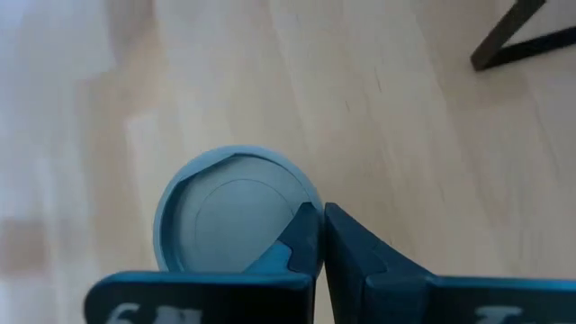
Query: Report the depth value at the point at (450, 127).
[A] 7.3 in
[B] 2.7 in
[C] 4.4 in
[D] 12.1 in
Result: A
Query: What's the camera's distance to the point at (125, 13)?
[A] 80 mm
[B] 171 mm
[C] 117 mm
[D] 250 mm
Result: D
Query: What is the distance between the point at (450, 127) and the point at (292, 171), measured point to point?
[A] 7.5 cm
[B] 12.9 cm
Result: B
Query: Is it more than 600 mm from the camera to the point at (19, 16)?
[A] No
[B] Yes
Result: A
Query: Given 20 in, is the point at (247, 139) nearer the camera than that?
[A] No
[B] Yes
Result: B
